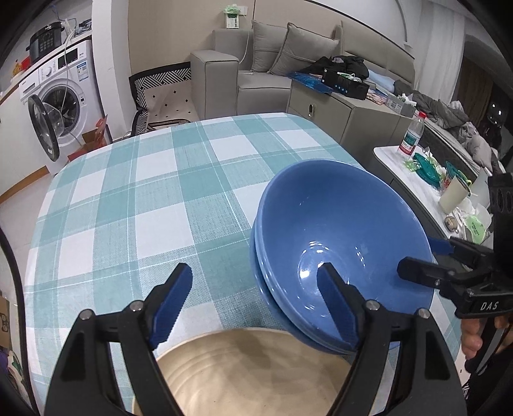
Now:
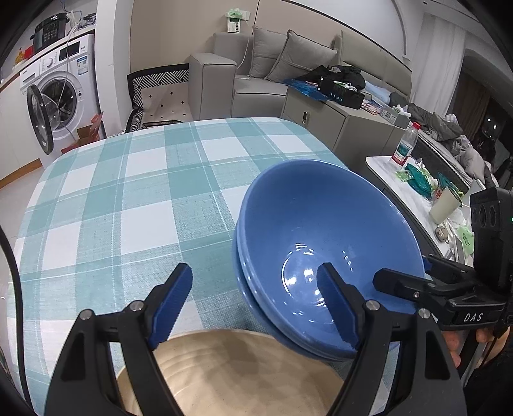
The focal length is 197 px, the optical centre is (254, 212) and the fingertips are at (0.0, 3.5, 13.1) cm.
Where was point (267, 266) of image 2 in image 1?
[283, 264]
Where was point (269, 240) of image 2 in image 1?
[285, 238]
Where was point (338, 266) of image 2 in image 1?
[349, 263]
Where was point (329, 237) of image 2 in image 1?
[341, 234]
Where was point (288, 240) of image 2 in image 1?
[302, 238]
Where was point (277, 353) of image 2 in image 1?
[294, 349]
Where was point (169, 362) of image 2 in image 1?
[189, 362]
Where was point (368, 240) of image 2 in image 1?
[379, 235]
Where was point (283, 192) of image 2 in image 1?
[298, 192]
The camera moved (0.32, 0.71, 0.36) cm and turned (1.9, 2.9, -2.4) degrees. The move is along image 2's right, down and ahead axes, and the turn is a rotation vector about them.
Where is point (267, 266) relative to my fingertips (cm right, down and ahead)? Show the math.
In image 1: (283, 264)
Lens distortion: small
Corrected for the turn = (283, 264) rotated by (-1.9, -2.9, 2.4) degrees = (271, 272)
Parallax in y = 272 - 266 = 6 px, too small to triangulate
Estimated depth ≈ 14.7 cm
Right of the camera = (x - centre x) · depth / focal length = (267 - 254) · 14.7 / 197 = 1.0 cm
Down from the camera = (y - centre y) · depth / focal length = (266 - 212) · 14.7 / 197 = 4.0 cm
Offset = (right, down, depth) - fingertips = (1.0, 4.0, 14.7) - (0.0, 3.5, 13.1) = (1.0, 0.5, 1.6) cm
If I closed now, would that point be between the fingertips? maybe
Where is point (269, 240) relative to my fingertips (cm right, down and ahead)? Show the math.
In image 1: (285, 238)
Lens distortion: small
Corrected for the turn = (285, 238) rotated by (-1.9, -2.9, 2.4) degrees = (274, 246)
Parallax in y = 246 - 240 = 6 px, too small to triangulate
Estimated depth ≈ 15.5 cm
Right of the camera = (x - centre x) · depth / focal length = (269 - 254) · 15.5 / 197 = 1.2 cm
Down from the camera = (y - centre y) · depth / focal length = (240 - 212) · 15.5 / 197 = 2.2 cm
Offset = (right, down, depth) - fingertips = (1.2, 2.2, 15.5) - (0.0, 3.5, 13.1) = (1.2, -1.3, 2.4) cm
If I closed now, would that point be between the fingertips? no
